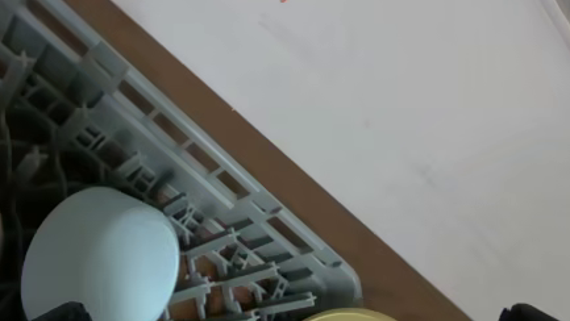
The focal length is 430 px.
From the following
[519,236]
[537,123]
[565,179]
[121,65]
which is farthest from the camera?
[519,236]

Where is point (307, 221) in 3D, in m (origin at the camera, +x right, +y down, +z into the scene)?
(0.031, 0.085, 0.592)

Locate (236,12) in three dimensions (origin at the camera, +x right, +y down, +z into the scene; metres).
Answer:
(-0.053, -0.162, 0.476)

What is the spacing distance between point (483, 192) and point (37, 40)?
0.538 meters

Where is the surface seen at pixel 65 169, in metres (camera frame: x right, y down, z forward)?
(-0.198, 0.008, 0.386)

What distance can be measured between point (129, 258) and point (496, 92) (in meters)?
0.401

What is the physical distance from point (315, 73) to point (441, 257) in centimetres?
38.7

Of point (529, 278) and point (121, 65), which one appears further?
point (529, 278)

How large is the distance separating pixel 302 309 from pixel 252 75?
0.936ft

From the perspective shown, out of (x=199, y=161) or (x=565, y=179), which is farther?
(x=565, y=179)

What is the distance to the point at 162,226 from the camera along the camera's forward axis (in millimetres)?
330

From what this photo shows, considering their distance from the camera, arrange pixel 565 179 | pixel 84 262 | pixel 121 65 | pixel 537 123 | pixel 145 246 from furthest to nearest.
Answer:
1. pixel 565 179
2. pixel 537 123
3. pixel 121 65
4. pixel 145 246
5. pixel 84 262

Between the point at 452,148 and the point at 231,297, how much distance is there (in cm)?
32.0

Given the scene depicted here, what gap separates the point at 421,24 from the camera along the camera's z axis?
0.432 m

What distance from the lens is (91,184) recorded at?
0.398 meters

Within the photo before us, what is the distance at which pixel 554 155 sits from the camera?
49.4 centimetres

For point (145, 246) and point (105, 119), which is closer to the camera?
point (145, 246)

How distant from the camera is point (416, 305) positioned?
2.279ft

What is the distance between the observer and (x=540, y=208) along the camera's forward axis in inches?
21.91

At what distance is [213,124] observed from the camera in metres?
0.543

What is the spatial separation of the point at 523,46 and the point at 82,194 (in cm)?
42.0

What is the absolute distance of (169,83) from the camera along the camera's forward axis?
1.704ft

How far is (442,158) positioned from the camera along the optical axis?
0.543 metres
